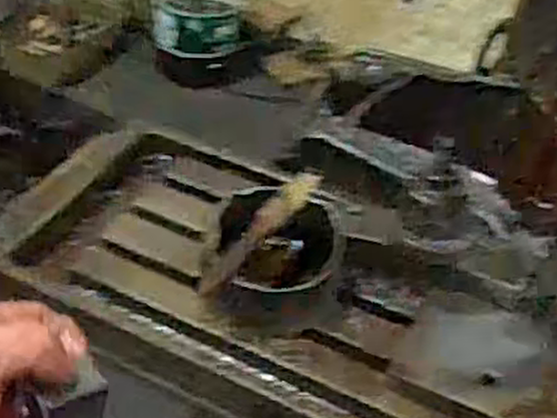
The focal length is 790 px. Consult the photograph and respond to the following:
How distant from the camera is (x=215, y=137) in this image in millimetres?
1700

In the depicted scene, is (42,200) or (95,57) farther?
(95,57)

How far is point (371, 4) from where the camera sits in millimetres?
1808

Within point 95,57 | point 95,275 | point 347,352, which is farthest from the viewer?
point 95,57

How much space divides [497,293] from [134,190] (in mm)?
330

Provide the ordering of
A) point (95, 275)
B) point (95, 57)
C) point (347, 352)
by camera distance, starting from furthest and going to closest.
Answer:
point (95, 57)
point (95, 275)
point (347, 352)

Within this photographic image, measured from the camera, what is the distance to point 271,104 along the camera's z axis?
169.7 centimetres

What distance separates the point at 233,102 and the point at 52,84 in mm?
370

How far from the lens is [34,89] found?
5.233 ft

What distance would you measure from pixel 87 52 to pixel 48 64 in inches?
3.59

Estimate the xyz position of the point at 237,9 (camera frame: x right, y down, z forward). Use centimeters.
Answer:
(-8.7, -40.7, 169.0)

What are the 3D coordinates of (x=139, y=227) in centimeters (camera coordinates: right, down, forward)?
(-12.2, 1.6, 69.3)

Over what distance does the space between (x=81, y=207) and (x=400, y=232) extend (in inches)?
11.07

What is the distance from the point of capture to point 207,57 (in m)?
1.654

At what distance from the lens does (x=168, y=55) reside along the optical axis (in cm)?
163.7

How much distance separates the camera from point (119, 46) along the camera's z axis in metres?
1.707

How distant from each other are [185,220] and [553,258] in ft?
0.996

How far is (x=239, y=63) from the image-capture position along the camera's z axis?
167.0 centimetres

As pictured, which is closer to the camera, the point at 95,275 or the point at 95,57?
the point at 95,275

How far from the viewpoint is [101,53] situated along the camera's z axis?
1.679 metres

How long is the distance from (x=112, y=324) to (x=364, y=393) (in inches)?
7.85

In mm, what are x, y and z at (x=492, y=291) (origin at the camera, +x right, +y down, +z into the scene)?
(160, 63, 608)
